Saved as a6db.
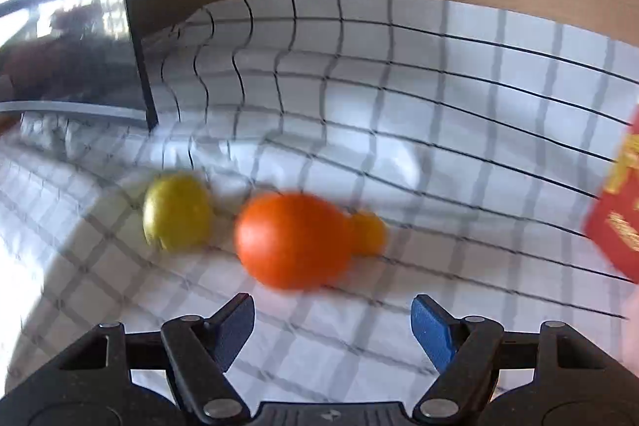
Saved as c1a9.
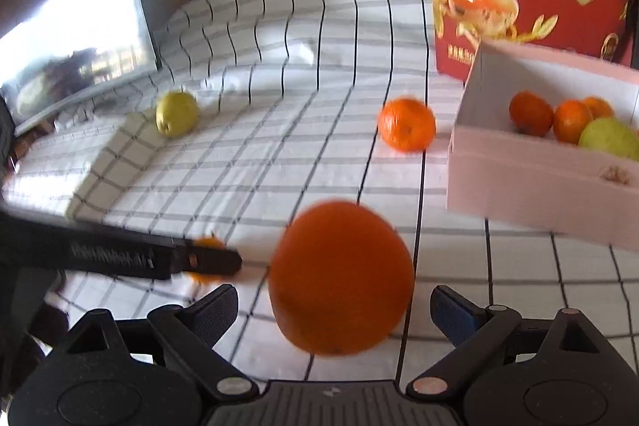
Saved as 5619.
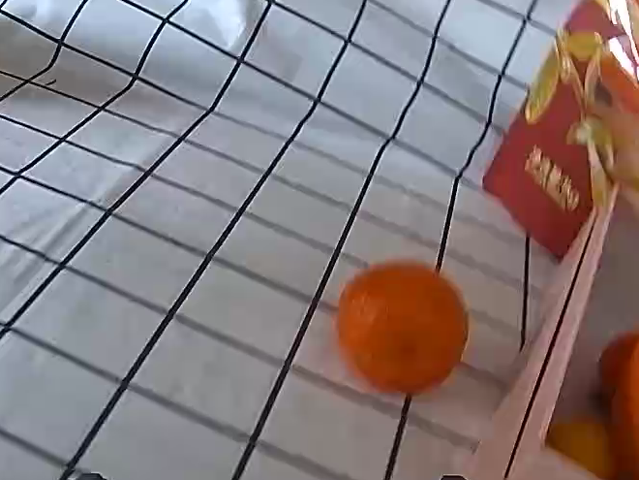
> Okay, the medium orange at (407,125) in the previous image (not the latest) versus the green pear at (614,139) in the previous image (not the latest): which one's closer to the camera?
green pear
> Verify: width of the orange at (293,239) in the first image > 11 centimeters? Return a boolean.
False
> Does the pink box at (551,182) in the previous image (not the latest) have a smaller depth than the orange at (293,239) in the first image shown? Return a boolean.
True
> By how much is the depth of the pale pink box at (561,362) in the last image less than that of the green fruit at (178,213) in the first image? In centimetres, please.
6
